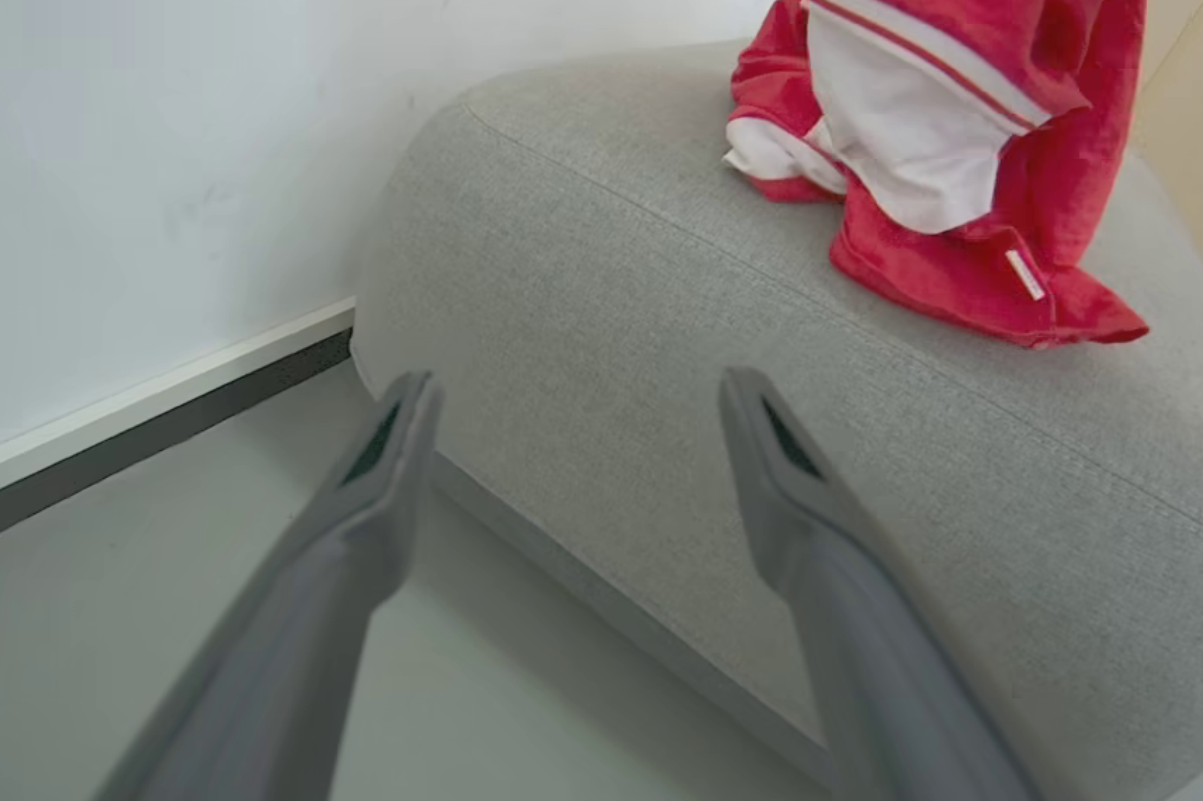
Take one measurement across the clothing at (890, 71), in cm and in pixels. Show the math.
Real span ≈ 20.3 cm
Endpoints: (735, 71), (1137, 73)
Apparent span = √((1137 − 735)² + (73 − 71)²) = 402 px
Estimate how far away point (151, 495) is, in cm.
51.6
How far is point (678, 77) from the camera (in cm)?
47.8
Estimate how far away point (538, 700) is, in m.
0.47
